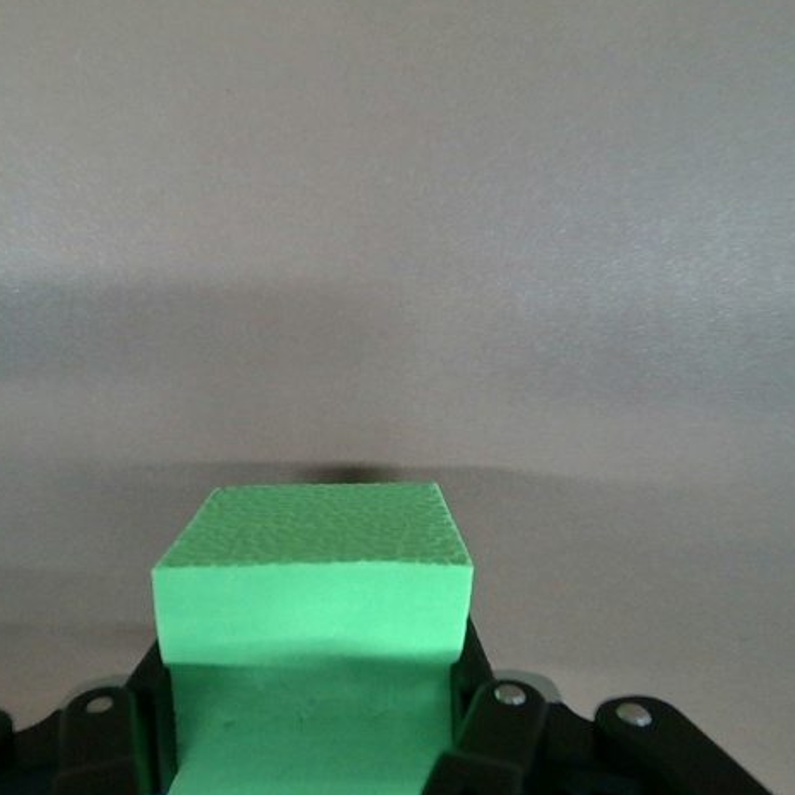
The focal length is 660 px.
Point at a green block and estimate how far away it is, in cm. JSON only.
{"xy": [313, 602], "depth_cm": 12.3}
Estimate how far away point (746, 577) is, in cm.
21.4
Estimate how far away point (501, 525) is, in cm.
21.4
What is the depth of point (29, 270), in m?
0.208
